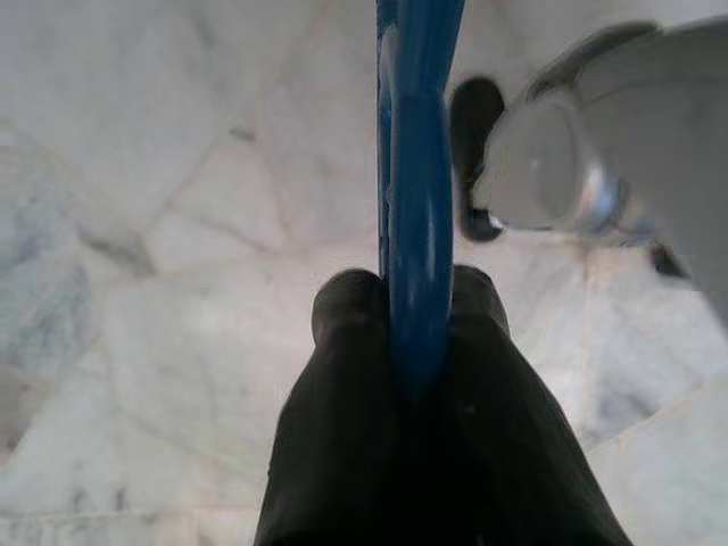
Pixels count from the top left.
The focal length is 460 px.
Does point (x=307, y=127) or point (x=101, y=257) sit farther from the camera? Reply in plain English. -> It would be point (x=101, y=257).
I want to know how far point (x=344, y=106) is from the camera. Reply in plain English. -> 54.5 centimeters or so.
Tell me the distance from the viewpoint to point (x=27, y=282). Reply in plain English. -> It's roughly 66.2 centimeters from the lens.
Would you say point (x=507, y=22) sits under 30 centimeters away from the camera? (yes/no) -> No
